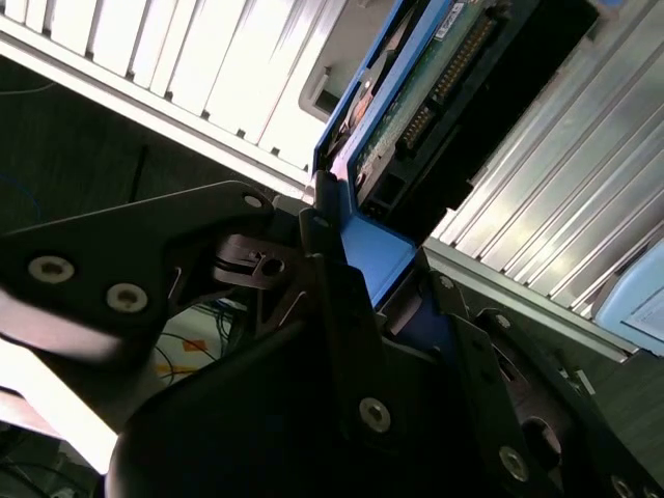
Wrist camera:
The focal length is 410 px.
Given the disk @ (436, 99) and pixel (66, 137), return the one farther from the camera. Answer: pixel (66, 137)
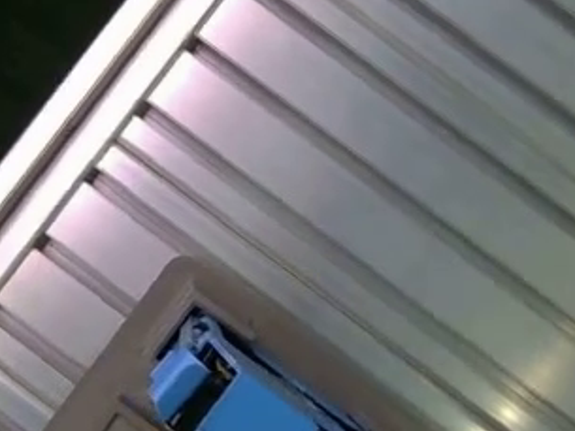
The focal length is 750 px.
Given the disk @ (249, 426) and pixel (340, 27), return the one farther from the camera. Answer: pixel (340, 27)
